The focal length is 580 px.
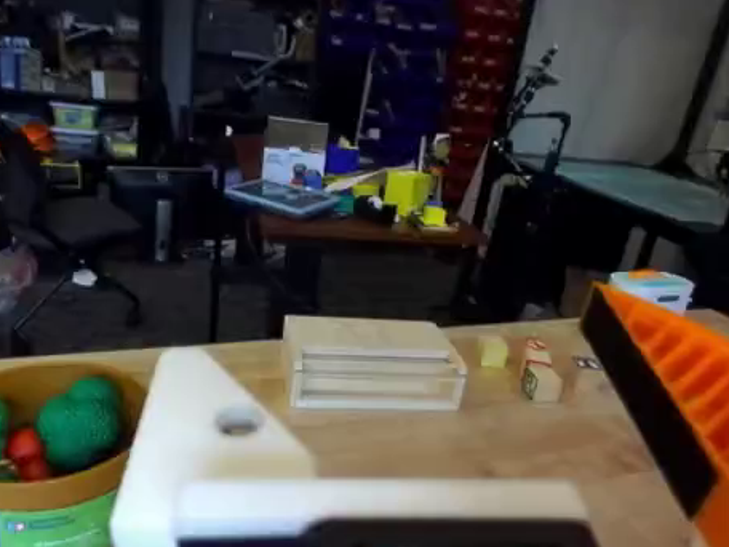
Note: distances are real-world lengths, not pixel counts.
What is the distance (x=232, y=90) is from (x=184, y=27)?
47.7 centimetres

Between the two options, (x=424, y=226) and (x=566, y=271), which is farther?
(x=566, y=271)

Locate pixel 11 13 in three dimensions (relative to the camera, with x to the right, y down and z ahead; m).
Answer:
(-2.079, -1.535, 3.287)

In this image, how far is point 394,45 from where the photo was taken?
12.104ft

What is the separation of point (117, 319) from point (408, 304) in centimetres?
144.5

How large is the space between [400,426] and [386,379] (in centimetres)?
5.7

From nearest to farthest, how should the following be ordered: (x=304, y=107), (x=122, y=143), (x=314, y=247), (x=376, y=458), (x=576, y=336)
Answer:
1. (x=376, y=458)
2. (x=576, y=336)
3. (x=314, y=247)
4. (x=122, y=143)
5. (x=304, y=107)

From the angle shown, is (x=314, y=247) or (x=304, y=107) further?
(x=304, y=107)

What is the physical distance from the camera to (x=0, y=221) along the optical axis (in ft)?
8.36

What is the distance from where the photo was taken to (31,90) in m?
3.40

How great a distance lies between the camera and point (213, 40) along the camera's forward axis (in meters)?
3.67

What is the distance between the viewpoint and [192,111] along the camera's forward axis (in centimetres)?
363.3

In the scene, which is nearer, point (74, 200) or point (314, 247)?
point (314, 247)

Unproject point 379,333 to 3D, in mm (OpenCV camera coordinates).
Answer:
(17, 68, 665)

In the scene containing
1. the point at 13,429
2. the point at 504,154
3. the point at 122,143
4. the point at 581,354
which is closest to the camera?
the point at 13,429

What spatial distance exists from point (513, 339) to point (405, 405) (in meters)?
0.27

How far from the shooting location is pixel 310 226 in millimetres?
1581

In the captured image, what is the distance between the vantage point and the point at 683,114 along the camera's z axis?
3.12 metres

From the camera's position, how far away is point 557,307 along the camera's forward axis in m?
2.68

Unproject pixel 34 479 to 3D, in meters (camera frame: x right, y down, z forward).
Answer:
(-0.217, 0.135, 0.366)

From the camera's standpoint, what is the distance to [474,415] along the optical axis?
2.082ft

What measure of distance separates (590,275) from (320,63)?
2094mm

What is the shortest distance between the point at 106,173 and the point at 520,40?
2.39m
